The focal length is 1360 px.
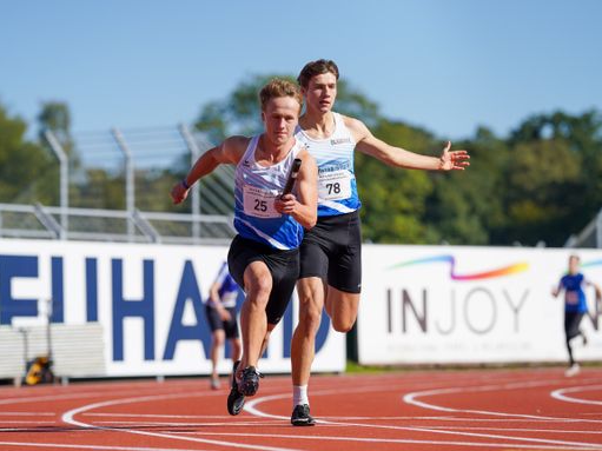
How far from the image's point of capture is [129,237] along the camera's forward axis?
23.9 m

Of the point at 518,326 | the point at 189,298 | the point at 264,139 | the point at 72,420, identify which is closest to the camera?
the point at 264,139

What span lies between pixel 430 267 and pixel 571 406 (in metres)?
13.7

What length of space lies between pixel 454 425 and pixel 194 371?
12.6 meters

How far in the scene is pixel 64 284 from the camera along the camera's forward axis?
822 inches

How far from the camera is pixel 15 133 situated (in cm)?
7992

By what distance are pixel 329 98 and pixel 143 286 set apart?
12293 millimetres

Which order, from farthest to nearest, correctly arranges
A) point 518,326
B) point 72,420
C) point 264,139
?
1. point 518,326
2. point 72,420
3. point 264,139

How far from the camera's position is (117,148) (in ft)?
85.9

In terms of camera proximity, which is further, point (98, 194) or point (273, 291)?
point (98, 194)

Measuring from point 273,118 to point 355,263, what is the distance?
145 cm

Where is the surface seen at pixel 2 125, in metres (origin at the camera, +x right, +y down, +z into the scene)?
(-17.53, -5.89, 80.12)

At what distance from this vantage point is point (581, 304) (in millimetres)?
23734

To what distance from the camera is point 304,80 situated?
10047 millimetres

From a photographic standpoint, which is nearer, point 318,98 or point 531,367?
point 318,98

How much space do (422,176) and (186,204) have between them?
3927cm

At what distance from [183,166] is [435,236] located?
4588cm

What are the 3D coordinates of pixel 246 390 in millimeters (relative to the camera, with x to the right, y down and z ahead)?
(-369, 1122, 9254)

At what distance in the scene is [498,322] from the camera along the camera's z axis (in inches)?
1069

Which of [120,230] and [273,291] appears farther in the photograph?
[120,230]

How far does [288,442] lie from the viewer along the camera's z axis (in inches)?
338

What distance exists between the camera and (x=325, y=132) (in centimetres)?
1011

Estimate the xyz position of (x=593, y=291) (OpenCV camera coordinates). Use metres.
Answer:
(6.18, 1.40, 28.71)
